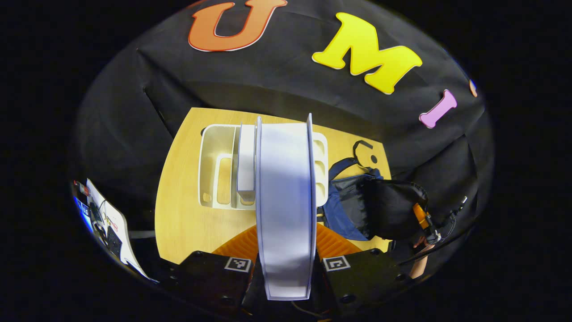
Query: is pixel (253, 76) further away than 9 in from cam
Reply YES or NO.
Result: YES
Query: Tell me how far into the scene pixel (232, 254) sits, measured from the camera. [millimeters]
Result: Roughly 77 mm.
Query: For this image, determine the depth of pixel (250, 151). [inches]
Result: Maybe 10.1 in.
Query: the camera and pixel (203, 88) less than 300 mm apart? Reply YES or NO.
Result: NO
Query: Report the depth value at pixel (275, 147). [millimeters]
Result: Pixel (275, 147) sits about 101 mm away.
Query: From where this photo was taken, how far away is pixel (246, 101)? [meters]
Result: Close to 0.500 m.
